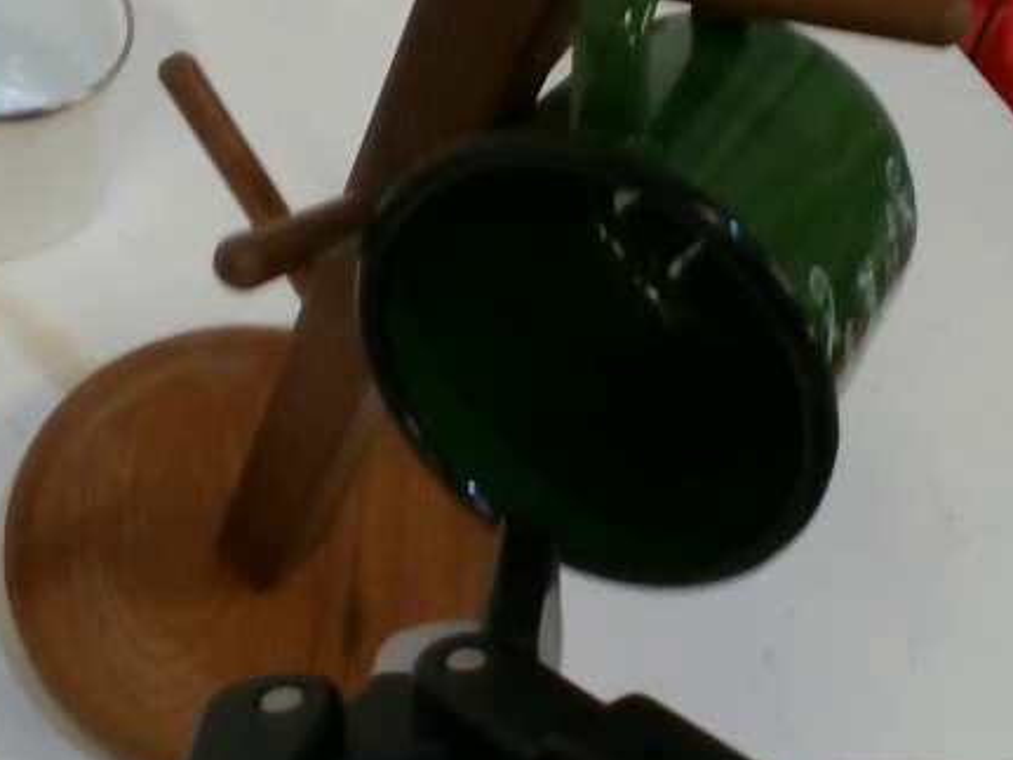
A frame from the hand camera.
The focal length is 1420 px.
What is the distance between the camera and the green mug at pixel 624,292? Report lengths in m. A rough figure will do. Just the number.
0.31

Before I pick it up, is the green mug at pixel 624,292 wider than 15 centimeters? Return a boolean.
false

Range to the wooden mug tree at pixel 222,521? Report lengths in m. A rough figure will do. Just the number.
0.42

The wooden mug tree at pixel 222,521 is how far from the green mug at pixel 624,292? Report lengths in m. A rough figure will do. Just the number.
0.18

